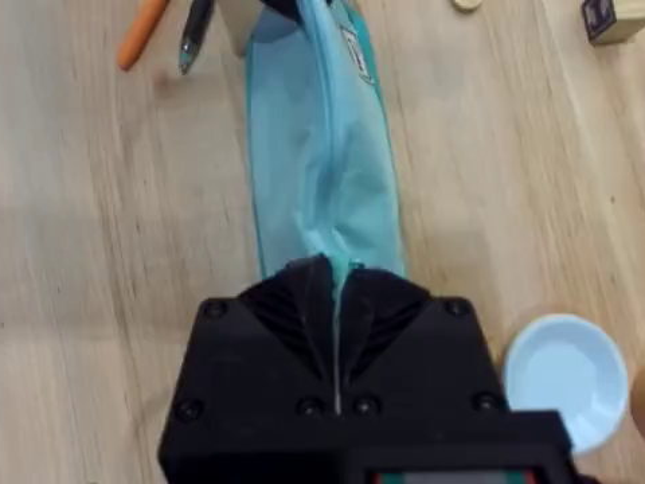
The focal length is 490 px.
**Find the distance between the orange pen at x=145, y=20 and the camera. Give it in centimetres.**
31.0 centimetres

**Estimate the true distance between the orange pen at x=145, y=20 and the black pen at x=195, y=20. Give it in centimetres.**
3.1 centimetres

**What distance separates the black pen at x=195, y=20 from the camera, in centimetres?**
31.2 centimetres

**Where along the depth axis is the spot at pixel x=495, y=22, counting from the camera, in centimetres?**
33.5 centimetres

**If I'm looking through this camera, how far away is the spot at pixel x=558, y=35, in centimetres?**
33.8 centimetres

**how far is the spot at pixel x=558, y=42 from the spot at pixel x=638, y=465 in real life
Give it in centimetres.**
28.5 centimetres

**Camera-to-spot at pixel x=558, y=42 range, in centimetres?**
33.8 centimetres

